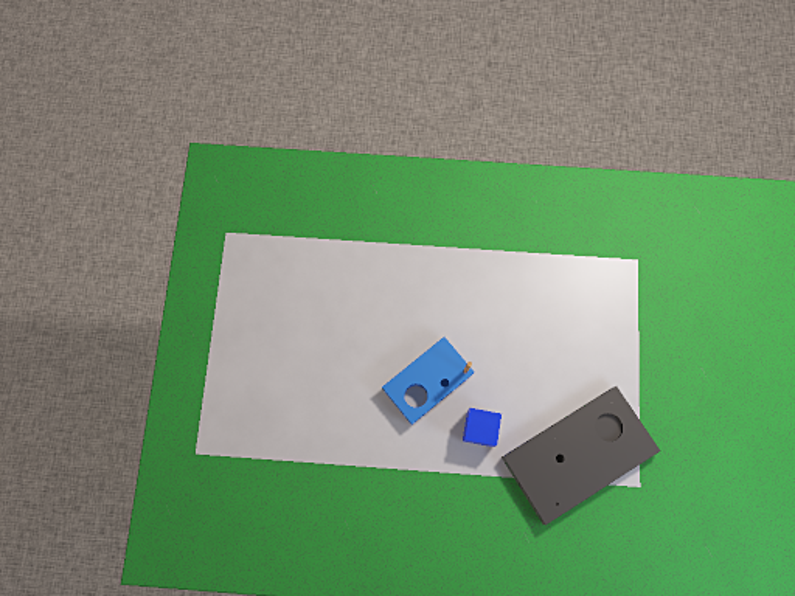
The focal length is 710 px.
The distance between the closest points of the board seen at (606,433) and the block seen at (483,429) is 15 millimetres.
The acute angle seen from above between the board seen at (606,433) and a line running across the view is 31 deg.
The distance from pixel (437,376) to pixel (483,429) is 86 millimetres.
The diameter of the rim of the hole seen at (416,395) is 29 millimetres.
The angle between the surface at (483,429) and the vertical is 90 deg.
